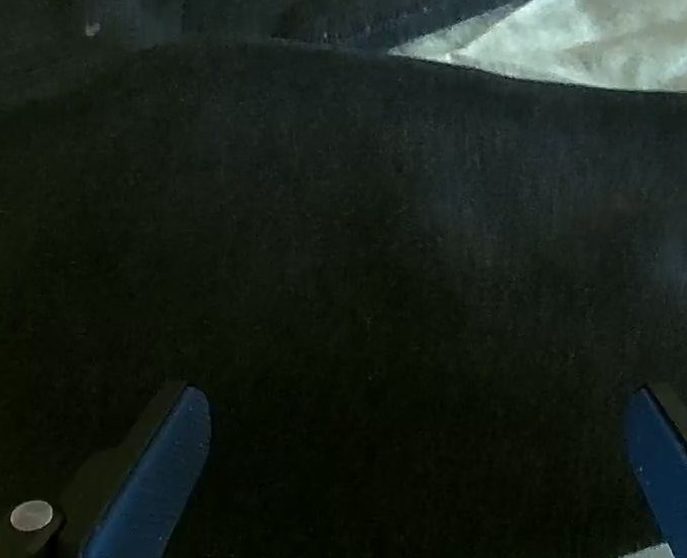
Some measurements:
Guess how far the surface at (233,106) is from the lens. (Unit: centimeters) ~16.2 cm
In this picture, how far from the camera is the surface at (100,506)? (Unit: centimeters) ~8.0 cm
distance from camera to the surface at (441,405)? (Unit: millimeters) ~130 mm
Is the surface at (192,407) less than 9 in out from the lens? yes
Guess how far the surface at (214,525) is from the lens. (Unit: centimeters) ~12.4 cm
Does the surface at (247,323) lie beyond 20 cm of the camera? no
